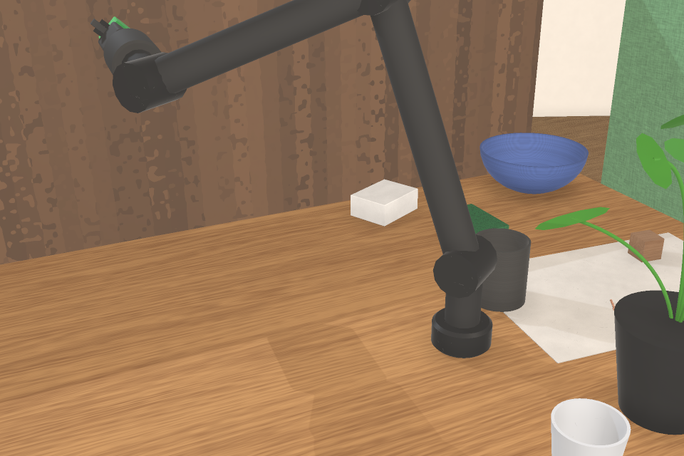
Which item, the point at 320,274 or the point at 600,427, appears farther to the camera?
the point at 320,274

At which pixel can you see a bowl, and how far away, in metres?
(533,155), 1.516 metres

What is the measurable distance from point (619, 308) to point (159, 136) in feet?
2.674

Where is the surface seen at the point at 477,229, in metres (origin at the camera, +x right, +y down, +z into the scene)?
(0.206, 0.003, 1.190)

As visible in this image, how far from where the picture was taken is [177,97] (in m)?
0.904

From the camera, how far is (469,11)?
1.476 m

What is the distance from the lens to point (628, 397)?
2.714 feet

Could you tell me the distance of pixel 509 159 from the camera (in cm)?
151.3

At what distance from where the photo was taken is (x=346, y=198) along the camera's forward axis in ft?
4.993

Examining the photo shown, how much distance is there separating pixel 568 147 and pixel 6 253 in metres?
1.022

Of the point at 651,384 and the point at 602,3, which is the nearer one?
the point at 651,384

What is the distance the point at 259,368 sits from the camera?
932 millimetres

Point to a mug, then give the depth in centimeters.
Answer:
[507, 271], 101.7 centimeters

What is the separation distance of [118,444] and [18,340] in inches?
10.68

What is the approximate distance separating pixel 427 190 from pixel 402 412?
0.252 meters

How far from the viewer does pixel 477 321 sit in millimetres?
948

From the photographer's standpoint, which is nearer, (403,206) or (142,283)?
(142,283)

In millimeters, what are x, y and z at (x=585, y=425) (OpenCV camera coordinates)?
(228, 185, 730)

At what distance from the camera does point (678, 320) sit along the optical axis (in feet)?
2.638
